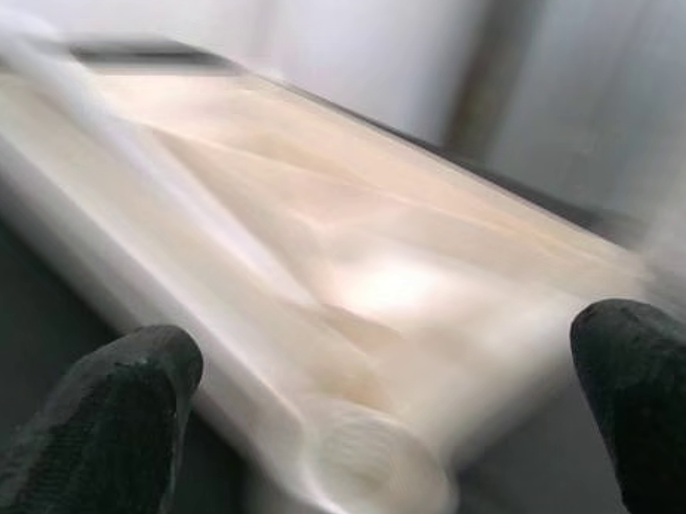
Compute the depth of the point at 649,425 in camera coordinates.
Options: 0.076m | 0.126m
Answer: 0.076m
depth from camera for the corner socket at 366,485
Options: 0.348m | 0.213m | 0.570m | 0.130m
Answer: 0.213m
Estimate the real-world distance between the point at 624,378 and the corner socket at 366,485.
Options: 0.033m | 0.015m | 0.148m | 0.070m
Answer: 0.148m
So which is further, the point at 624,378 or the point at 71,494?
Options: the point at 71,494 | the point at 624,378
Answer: the point at 624,378
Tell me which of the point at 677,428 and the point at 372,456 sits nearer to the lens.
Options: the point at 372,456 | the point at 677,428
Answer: the point at 677,428
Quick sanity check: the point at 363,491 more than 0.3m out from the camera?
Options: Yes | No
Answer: No
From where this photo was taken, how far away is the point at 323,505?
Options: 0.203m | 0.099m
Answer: 0.203m
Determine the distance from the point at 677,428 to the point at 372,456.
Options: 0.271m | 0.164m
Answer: 0.164m
